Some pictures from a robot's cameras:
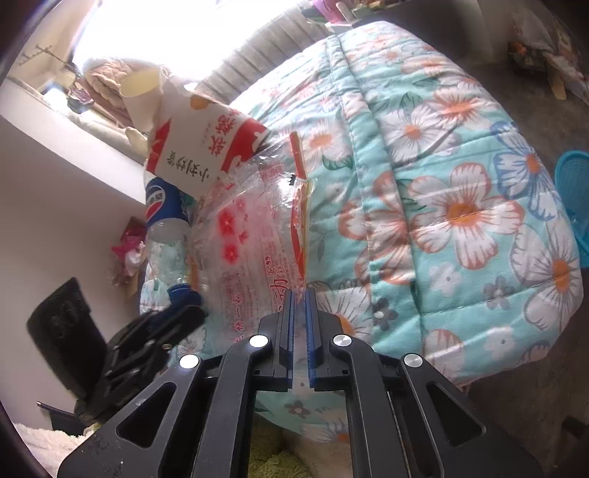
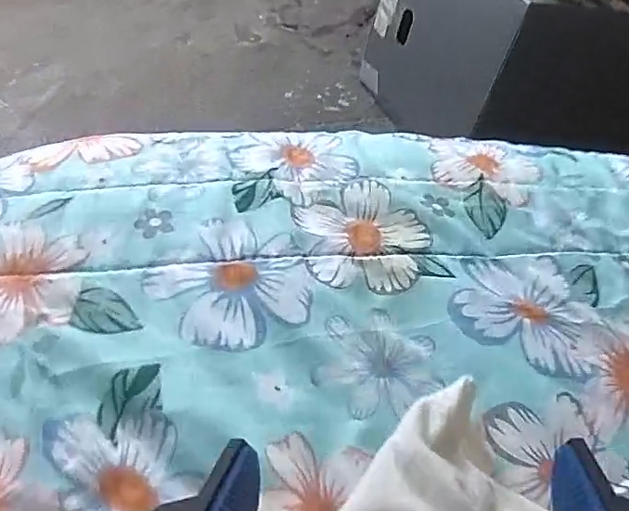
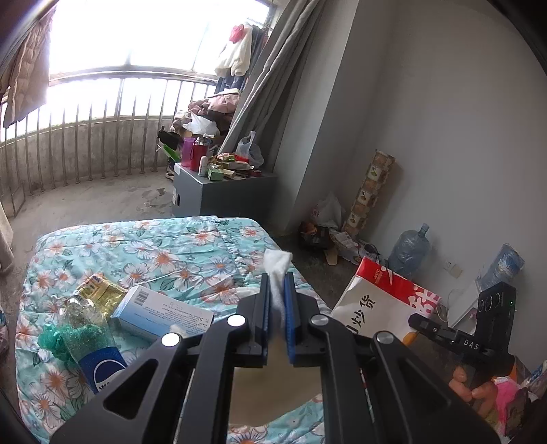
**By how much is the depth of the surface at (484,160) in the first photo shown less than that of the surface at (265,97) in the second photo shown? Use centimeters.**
102.3

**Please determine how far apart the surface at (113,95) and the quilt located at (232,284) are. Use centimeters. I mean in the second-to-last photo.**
97.6

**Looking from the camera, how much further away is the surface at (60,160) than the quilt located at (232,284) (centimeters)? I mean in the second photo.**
3.8

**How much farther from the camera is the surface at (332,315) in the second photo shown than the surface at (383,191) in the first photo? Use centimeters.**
10.1

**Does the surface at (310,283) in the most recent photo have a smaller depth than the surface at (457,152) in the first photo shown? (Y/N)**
N.

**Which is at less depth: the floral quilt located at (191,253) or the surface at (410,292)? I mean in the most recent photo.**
surface at (410,292)

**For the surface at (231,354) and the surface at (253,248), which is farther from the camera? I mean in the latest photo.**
surface at (253,248)

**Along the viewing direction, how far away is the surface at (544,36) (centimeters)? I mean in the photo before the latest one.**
75.5

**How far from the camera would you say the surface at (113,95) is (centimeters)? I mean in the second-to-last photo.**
107.3

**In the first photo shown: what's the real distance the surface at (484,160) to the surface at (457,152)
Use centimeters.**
1.9

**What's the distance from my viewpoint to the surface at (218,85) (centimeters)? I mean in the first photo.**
151.1

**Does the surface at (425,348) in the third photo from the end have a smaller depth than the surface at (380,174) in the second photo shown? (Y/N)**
Y.

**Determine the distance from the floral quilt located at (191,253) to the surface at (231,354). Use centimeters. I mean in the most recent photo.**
37.6

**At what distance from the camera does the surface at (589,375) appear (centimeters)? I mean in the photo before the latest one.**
22.9

